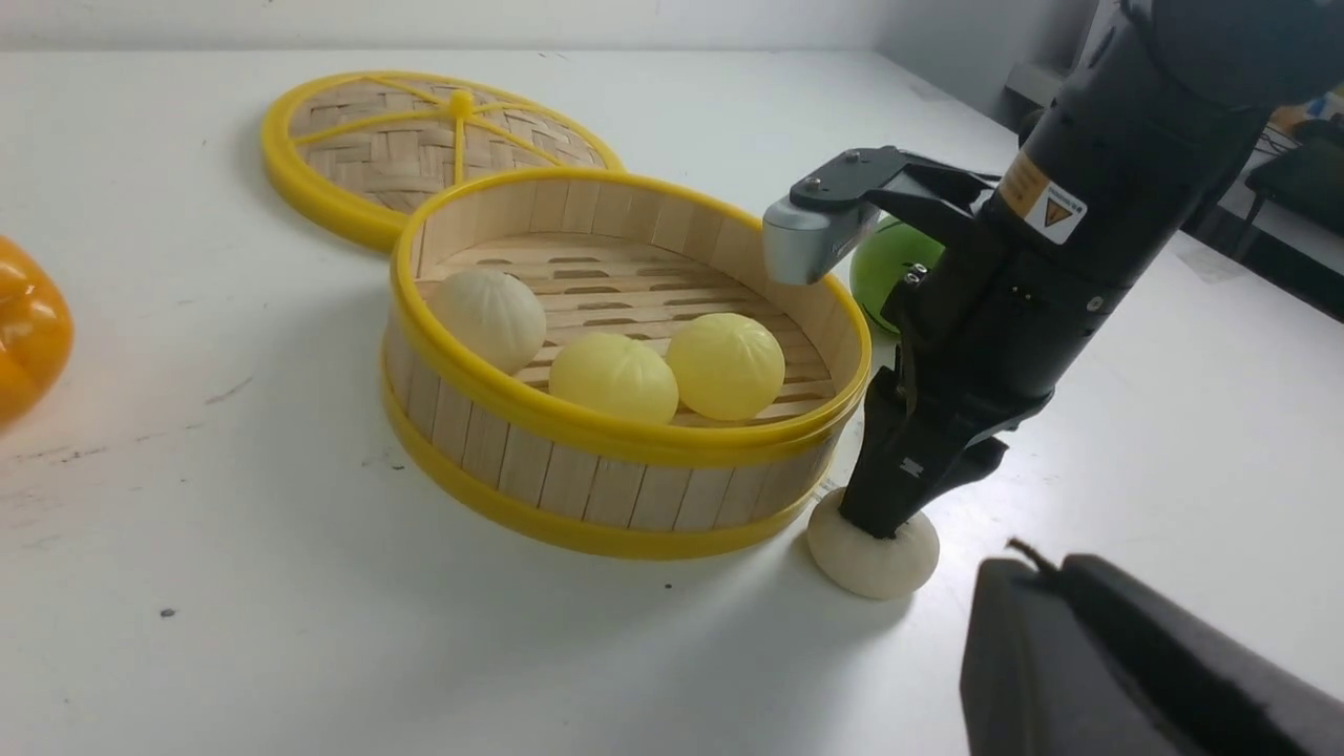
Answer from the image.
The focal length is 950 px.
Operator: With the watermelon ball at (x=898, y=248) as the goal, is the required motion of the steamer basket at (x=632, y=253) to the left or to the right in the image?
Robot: right
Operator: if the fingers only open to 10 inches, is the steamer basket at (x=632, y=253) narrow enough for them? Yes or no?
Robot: Yes.
